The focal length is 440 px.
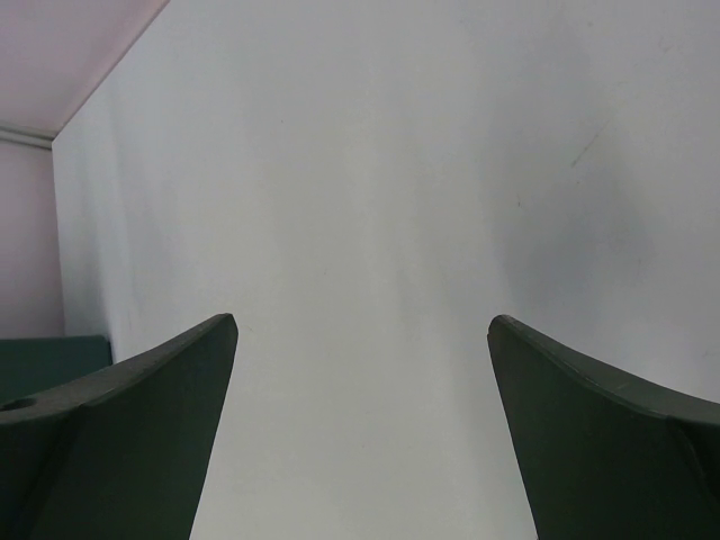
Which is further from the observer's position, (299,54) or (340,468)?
(299,54)

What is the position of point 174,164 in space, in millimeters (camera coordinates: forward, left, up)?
(551, 240, 136)

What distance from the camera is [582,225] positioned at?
10.41 inches

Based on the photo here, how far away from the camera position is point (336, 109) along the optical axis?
15.21 inches

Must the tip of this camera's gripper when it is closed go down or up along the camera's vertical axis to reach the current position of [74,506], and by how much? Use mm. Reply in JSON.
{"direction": "down", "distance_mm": 21}

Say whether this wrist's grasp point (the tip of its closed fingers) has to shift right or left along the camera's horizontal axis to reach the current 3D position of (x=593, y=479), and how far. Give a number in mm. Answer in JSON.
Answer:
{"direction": "right", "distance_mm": 44}

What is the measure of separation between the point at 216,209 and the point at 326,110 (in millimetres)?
181

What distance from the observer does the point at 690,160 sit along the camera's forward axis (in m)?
0.233

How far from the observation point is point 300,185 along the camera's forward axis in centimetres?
41.2

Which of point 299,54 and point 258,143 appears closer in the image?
point 299,54

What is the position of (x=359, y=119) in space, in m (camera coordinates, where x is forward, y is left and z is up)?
(0.371, 0.005, 0.129)

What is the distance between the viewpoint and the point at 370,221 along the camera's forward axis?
361mm

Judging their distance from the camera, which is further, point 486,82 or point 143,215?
point 143,215

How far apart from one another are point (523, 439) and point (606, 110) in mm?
221

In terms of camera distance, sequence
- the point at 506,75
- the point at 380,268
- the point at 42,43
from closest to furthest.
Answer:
the point at 506,75
the point at 380,268
the point at 42,43

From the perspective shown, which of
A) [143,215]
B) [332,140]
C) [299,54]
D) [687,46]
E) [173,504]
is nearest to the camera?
[173,504]

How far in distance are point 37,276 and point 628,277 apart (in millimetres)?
922

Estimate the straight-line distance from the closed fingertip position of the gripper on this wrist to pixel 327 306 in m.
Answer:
0.241

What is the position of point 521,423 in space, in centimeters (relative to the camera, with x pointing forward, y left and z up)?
(12.0, -4.3, -4.1)

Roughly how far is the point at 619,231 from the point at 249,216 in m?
0.340

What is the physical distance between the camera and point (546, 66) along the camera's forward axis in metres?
0.279

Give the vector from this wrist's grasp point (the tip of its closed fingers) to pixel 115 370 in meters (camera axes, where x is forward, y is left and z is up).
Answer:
(-0.053, 0.054, -0.005)

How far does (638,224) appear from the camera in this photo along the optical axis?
24.6cm

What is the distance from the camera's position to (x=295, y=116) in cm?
41.9

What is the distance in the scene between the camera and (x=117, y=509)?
81mm

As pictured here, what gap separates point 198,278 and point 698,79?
47.8cm

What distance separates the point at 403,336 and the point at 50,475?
28.7 centimetres
